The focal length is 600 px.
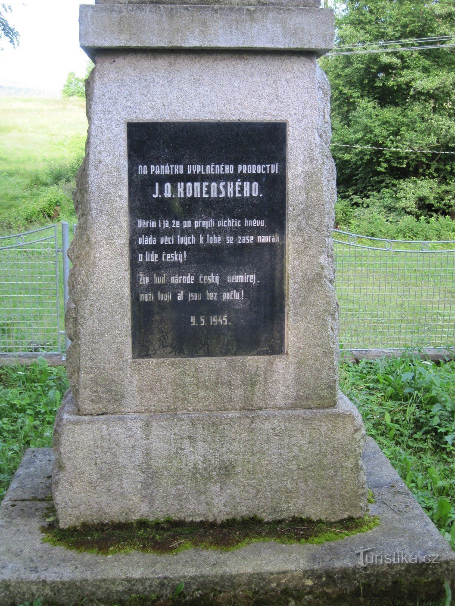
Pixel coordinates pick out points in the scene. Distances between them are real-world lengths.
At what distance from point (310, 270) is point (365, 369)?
9.54 feet

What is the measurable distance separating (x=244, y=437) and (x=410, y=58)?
1843 cm

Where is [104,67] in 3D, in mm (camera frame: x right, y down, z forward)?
(-501, -959, 2428)

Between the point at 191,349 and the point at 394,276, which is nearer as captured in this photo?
the point at 191,349

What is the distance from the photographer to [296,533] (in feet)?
8.50

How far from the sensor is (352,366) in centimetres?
538

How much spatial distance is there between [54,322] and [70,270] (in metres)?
3.62

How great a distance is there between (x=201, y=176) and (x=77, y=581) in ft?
5.48

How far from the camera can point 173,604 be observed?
234 cm

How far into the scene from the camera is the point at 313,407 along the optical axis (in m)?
2.65

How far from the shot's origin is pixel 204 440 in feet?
8.48

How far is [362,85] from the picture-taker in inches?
771

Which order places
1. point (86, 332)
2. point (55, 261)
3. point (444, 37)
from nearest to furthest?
1. point (86, 332)
2. point (55, 261)
3. point (444, 37)

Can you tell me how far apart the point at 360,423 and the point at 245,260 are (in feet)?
2.90

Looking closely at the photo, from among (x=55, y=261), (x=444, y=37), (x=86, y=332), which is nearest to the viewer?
(x=86, y=332)

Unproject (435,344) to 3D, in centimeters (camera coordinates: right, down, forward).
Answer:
(205, 41, 591)

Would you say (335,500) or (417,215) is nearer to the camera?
(335,500)

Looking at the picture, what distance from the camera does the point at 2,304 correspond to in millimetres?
5929

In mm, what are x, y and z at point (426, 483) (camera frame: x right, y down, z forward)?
(1117, 1012, 3391)

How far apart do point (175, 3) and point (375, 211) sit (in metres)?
16.9

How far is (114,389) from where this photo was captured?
2577 millimetres

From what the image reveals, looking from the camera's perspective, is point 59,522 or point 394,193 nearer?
point 59,522

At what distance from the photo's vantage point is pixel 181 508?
2.63m
